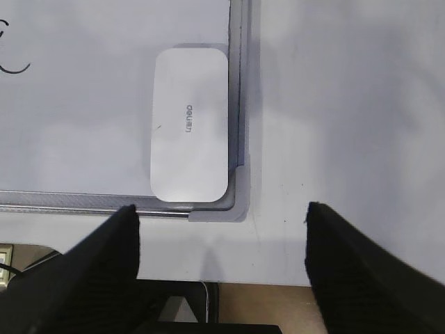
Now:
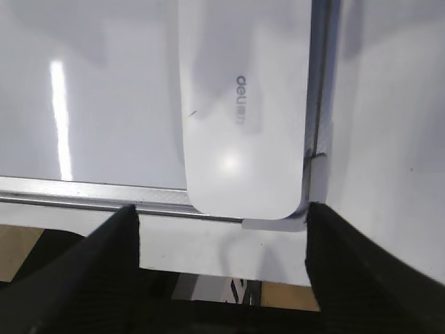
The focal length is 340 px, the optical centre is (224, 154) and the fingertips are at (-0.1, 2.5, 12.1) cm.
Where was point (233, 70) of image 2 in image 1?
[184, 102]
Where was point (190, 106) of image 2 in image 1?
[157, 122]
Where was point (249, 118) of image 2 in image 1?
[194, 129]
